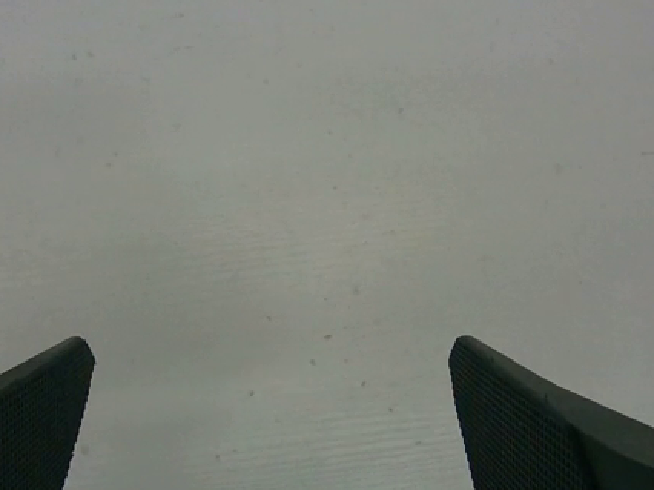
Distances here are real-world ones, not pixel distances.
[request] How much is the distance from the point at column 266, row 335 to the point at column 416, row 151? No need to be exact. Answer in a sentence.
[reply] That's roughly 13 cm.
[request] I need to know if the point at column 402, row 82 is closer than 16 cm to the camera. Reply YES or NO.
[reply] NO
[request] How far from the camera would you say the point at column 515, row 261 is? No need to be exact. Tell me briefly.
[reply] Estimated at 35 cm.
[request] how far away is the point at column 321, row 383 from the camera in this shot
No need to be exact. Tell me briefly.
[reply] 31 cm, roughly.
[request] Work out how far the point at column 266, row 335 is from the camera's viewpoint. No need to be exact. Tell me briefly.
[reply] Roughly 31 cm.
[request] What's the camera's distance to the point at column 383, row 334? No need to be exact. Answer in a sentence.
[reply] That's 32 cm.
